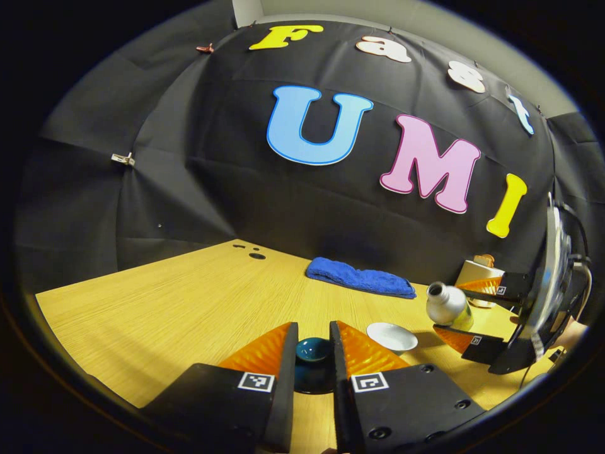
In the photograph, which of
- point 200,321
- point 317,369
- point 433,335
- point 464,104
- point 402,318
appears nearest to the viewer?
point 317,369

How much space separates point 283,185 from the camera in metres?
0.70

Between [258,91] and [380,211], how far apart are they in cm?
69.4

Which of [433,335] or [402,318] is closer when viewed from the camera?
[433,335]

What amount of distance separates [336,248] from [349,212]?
0.522 feet

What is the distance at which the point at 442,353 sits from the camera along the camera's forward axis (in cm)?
22.7

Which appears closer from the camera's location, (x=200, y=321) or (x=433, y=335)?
(x=200, y=321)

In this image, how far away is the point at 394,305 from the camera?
18.65 inches

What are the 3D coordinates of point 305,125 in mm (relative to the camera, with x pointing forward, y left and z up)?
(629, -4, 401)

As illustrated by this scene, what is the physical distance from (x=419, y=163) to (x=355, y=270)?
509mm

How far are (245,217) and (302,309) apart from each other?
19.63 inches

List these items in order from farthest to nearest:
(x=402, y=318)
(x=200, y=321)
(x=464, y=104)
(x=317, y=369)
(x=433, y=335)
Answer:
(x=464, y=104)
(x=402, y=318)
(x=433, y=335)
(x=200, y=321)
(x=317, y=369)

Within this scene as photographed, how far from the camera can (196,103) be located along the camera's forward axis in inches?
22.20

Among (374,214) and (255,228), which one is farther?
(255,228)

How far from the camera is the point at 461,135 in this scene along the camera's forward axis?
1.822 ft

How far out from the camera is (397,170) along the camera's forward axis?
2.112 feet

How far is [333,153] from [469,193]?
0.57m

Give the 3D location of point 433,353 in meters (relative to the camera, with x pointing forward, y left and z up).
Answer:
(0.232, -0.224, -0.252)

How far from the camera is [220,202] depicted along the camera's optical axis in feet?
2.40

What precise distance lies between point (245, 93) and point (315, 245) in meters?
0.73

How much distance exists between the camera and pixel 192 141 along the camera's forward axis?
2.041 ft

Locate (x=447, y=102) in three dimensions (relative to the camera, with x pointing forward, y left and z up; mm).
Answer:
(533, -597, 617)

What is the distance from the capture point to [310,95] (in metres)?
0.60
